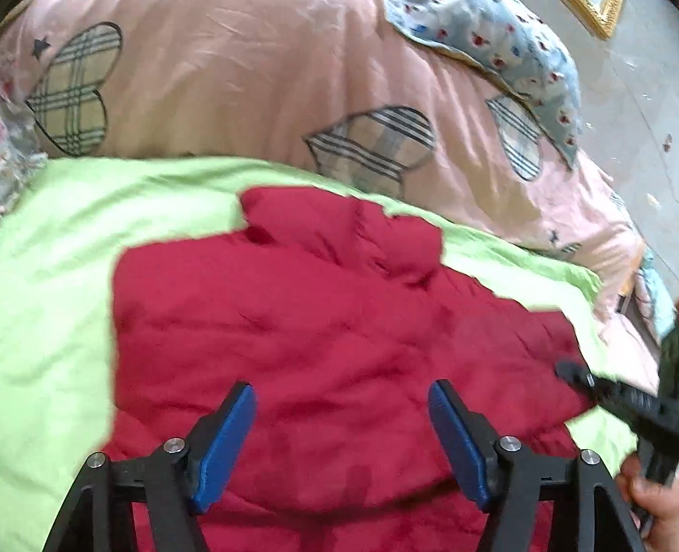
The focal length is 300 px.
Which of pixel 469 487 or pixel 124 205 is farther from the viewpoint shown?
pixel 124 205

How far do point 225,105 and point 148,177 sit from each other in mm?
139

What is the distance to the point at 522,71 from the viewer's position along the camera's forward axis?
0.412 meters

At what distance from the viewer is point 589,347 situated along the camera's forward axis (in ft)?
1.642

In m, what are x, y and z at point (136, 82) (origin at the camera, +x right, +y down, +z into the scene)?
(-0.270, -0.267, 0.272)

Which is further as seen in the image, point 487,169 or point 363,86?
point 487,169

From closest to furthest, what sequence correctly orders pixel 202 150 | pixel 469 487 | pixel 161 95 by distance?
pixel 469 487, pixel 161 95, pixel 202 150

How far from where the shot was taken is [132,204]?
305 mm

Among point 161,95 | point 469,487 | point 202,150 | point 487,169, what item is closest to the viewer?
point 469,487

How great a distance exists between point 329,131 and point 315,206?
153mm

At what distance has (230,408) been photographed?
8.7cm

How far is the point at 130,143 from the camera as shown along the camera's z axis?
0.329 meters

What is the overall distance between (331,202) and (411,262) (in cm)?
11.7

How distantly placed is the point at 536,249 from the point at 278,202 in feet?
2.107

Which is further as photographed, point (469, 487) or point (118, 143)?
point (118, 143)

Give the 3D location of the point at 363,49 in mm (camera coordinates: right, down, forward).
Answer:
(31, -313, 328)

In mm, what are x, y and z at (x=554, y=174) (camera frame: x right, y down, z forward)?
(507, -254, 558)

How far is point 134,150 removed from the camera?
33.8 cm

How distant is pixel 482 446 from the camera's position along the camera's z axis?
6.7cm

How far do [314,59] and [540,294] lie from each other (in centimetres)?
61.6

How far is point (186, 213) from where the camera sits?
331 millimetres

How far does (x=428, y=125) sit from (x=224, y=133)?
30.7 centimetres

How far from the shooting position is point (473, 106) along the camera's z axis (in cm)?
44.0
